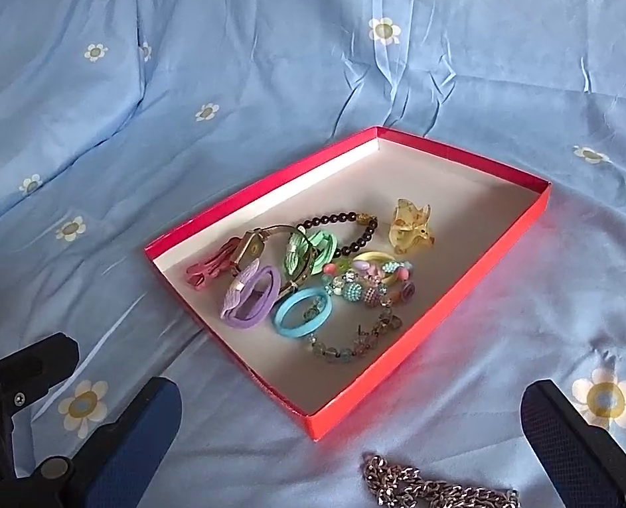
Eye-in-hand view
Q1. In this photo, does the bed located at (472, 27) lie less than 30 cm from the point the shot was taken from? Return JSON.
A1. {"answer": false}

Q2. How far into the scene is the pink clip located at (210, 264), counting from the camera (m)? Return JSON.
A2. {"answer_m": 0.309}

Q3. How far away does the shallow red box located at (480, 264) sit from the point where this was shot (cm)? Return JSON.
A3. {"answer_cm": 25.0}

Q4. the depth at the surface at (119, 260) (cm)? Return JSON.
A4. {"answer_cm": 35.0}

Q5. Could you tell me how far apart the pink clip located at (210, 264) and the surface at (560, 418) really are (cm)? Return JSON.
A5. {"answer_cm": 27.1}

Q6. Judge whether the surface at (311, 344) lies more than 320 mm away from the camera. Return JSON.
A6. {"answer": false}

